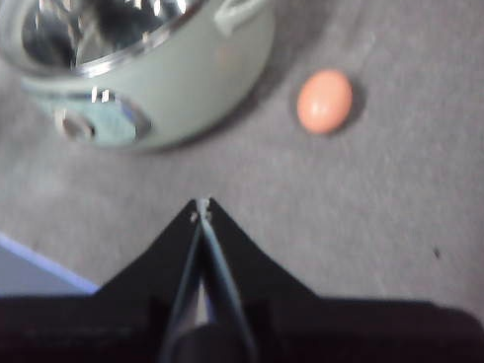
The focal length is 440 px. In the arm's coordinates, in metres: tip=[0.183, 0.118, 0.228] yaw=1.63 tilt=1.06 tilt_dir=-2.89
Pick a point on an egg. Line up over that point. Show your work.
Egg: at (325, 99)
Where the gripper would land: (308, 355)
Offset right in the picture ≈ 0.046 m
Offset up in the picture ≈ 0.178 m
Picture right, in the arm's axes = (cos(yaw), sin(yaw)) = (cos(1.63), sin(1.63)) = (-0.059, 0.998)
Picture up, in the arm's axes = (-sin(yaw), cos(yaw)) = (-0.998, -0.059)
Move = offset right * picture right + offset up * picture up = 0.046 * (-0.059, 0.998) + 0.178 * (-0.998, -0.059) = (-0.180, 0.035) m
Target = tip + move = (0.183, 0.118) + (-0.180, 0.035) = (0.003, 0.153) m
Length of the move = sqrt((-0.180)^2 + 0.035^2) = 0.183 m
Lined up before moving (within 0.02 m)? 0.183 >= 0.02, so no
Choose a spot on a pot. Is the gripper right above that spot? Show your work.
Pot: at (133, 23)
Where the gripper would land: (308, 355)
Offset right in the picture ≈ -0.142 m
Offset up in the picture ≈ 0.341 m
Picture right, in the arm's axes = (cos(yaw), sin(yaw)) = (cos(1.63), sin(1.63)) = (-0.059, 0.998)
Picture up, in the arm's axes = (-sin(yaw), cos(yaw)) = (-0.998, -0.059)
Move = offset right * picture right + offset up * picture up = -0.142 * (-0.059, 0.998) + 0.341 * (-0.998, -0.059) = (-0.332, -0.162) m
Target = tip + move = (0.183, 0.118) + (-0.332, -0.162) = (-0.149, -0.044) m
Length of the move = sqrt((-0.332)^2 + (-0.162)^2) = 0.369 m
Lined up (within 0.02 m)? 0.369 >= 0.02, so no
